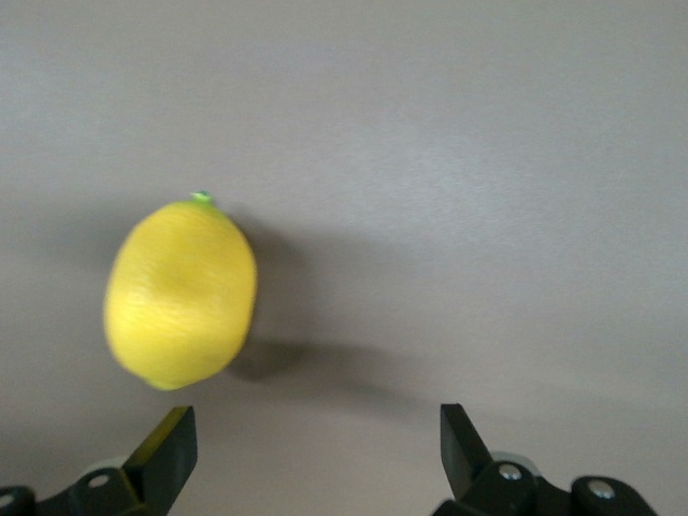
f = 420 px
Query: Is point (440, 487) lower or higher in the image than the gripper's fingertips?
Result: Lower.
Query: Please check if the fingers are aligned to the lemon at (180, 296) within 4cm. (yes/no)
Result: No.
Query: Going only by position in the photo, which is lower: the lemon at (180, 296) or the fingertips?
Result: The fingertips.
